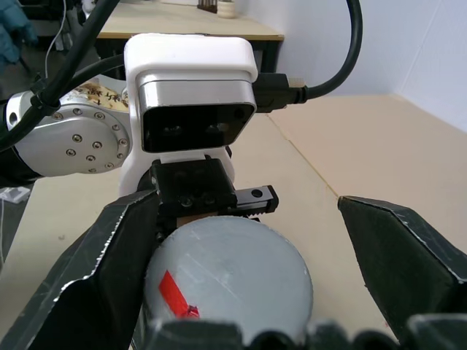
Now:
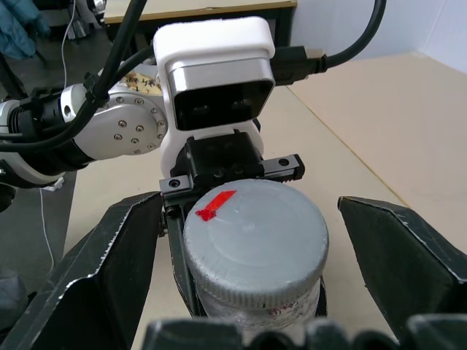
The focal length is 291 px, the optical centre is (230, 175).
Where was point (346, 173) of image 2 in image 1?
[321, 209]
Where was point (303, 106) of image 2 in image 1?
[281, 137]
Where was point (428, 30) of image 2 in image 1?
[404, 76]
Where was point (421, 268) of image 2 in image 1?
on the gripper
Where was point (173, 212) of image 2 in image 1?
hidden
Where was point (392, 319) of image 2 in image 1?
on the gripper
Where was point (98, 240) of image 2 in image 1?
on the gripper
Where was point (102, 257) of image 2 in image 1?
on the gripper
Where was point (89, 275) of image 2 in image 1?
on the gripper
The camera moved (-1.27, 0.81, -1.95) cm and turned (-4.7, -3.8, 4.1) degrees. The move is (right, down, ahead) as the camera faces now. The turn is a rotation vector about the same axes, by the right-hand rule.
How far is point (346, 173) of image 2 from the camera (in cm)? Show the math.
Match in image 1: (321, 209)
Lens distortion: small
With the camera's turn undone = (321, 209) rotated by (4.7, 3.8, -4.1) degrees = (344, 178)
Parallax in y = 178 - 173 = 5 px, too small to triangulate
Estimated depth ≈ 40.3 cm
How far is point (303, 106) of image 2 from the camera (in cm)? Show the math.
Match in image 1: (281, 137)
Lens distortion: small
With the camera's turn undone = (281, 137) rotated by (4.7, 3.8, -4.1) degrees = (298, 107)
Parallax in x = 298 - 303 = -5 px, too small to triangulate
Estimated depth ≈ 54.8 cm
